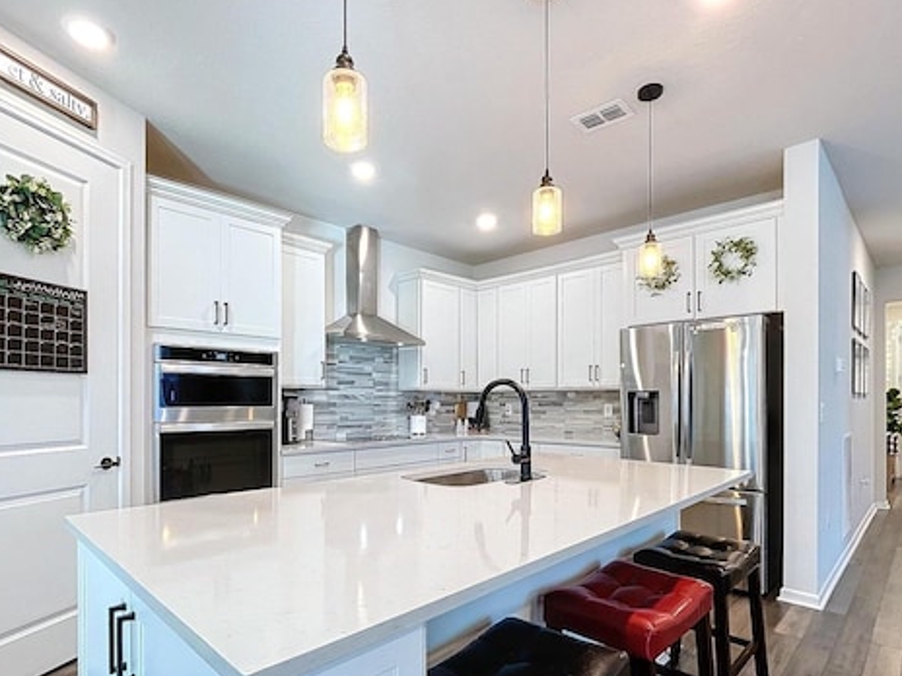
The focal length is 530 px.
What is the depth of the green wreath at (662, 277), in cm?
359.2
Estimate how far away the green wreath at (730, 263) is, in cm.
328.5
